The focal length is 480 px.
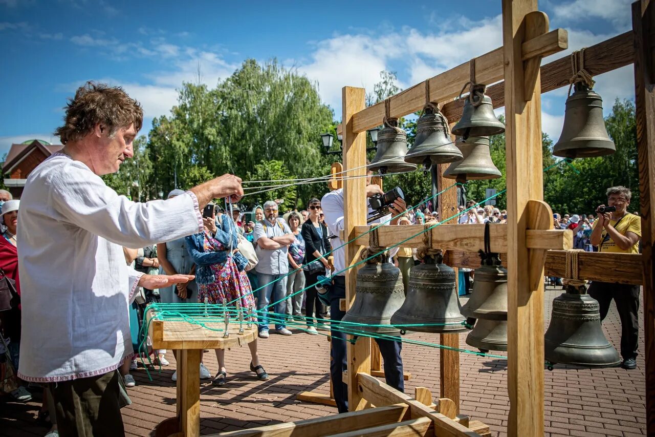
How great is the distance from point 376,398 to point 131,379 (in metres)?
3.46

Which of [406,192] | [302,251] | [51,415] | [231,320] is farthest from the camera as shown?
[406,192]

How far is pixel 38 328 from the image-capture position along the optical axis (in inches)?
80.7

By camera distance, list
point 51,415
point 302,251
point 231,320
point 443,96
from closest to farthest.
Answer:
point 443,96
point 231,320
point 51,415
point 302,251

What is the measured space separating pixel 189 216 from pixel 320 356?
4946 mm

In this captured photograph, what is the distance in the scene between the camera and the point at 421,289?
8.18 feet

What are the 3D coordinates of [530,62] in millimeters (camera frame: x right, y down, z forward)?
(852, -653, 2023)

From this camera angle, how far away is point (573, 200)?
139ft

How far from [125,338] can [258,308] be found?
5.23m

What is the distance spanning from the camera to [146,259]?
252 inches

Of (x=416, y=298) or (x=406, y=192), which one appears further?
(x=406, y=192)

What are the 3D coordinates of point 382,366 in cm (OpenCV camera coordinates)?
(68, 183, 596)

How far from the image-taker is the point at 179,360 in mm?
3283

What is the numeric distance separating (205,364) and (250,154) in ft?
81.0

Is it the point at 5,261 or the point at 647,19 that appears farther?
the point at 5,261

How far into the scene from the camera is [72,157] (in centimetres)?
220

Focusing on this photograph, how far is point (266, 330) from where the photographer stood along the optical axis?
310 inches

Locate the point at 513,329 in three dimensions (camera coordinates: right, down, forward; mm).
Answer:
(797, 474, 2064)

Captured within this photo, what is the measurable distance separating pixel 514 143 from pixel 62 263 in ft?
6.54

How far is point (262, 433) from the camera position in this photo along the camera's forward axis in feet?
8.13

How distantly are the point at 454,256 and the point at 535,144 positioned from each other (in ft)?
4.82

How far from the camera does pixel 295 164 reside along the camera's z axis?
29.7 metres

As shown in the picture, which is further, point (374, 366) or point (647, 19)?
point (374, 366)
